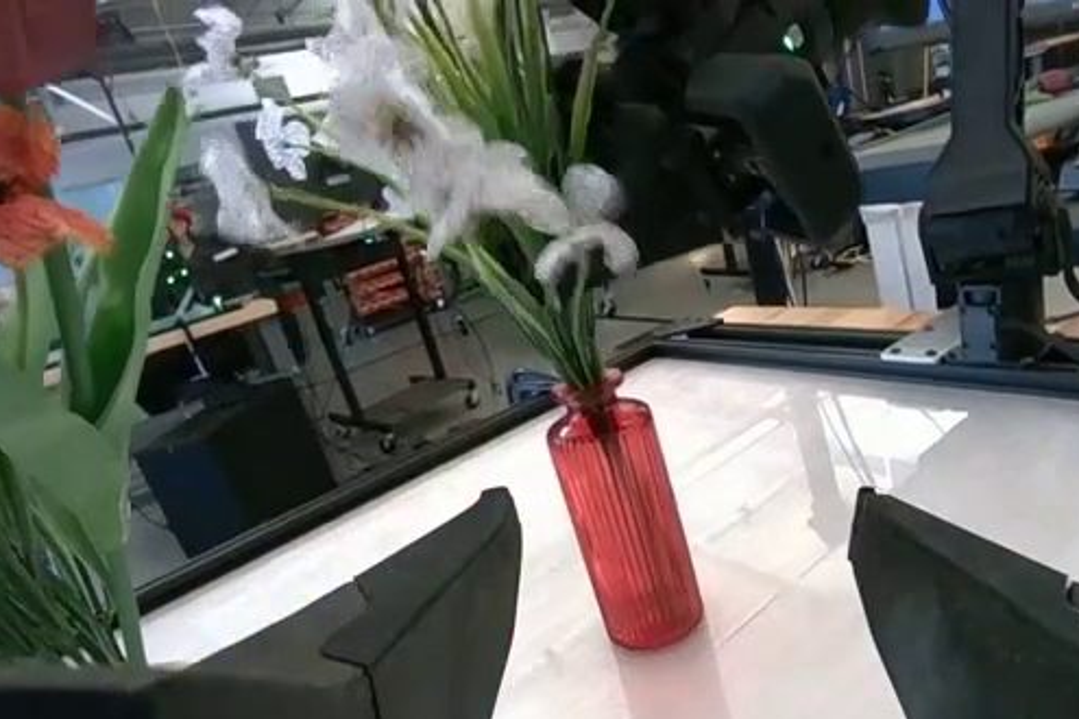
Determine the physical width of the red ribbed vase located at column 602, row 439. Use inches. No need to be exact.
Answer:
2 inches
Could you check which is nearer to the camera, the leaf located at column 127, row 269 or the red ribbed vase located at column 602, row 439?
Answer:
the leaf
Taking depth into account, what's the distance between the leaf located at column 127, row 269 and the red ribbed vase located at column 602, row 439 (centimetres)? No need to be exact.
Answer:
19 centimetres
